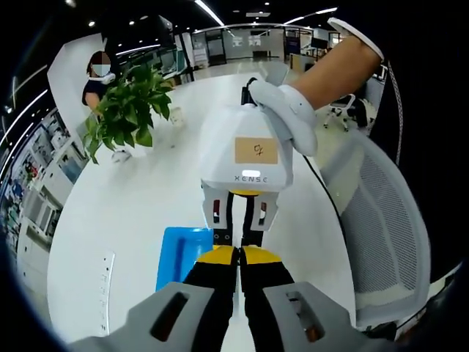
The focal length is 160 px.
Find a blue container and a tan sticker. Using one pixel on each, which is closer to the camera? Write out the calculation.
Blue container: pixel (185, 243), depth ≈ 30.1 cm
Tan sticker: pixel (251, 150), depth ≈ 8.9 cm
Depths: 8.9 < 30.1
Answer: tan sticker
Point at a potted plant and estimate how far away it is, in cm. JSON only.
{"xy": [133, 95], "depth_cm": 33.7}
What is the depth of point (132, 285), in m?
0.23
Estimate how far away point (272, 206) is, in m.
0.16
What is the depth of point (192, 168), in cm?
45.7
